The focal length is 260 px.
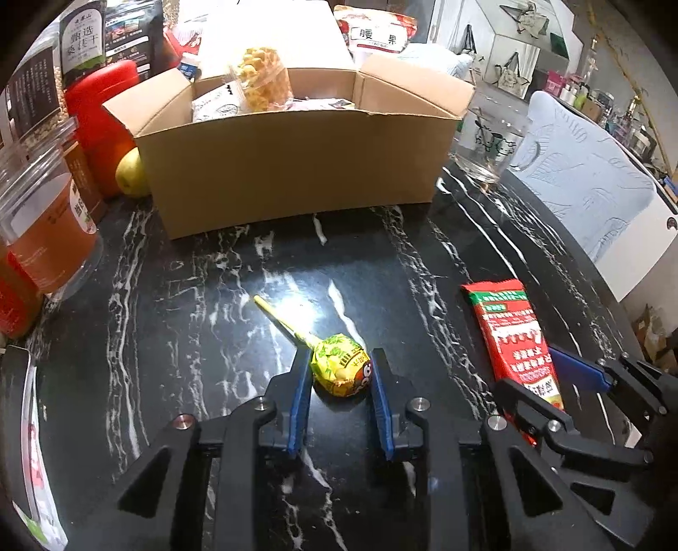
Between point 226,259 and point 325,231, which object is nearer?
point 226,259

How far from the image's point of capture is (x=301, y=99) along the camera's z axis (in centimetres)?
30.0

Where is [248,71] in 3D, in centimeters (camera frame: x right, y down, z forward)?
(-7.4, -17.6, 15.0)

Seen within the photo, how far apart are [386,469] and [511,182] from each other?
403mm

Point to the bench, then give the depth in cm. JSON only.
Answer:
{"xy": [190, 296], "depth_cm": 14.4}

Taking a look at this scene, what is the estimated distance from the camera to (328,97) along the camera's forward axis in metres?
0.31

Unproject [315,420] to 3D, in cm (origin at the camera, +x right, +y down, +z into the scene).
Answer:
(-1.0, 6.4, 11.2)

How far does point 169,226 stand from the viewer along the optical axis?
0.16 m

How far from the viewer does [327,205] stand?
0.640ft

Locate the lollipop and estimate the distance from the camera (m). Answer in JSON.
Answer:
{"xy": [341, 371], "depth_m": 0.102}

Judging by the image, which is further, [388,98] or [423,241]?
[388,98]

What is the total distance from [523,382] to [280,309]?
15.1 cm

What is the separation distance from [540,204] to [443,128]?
0.26 meters

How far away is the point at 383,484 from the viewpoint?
95mm

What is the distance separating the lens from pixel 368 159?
16.5cm

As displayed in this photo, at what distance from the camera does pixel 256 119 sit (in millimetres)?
118

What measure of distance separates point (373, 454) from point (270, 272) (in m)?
0.12

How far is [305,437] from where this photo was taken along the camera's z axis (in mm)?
106

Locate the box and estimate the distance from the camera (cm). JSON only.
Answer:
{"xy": [296, 165], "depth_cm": 15.4}

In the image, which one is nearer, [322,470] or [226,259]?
[322,470]
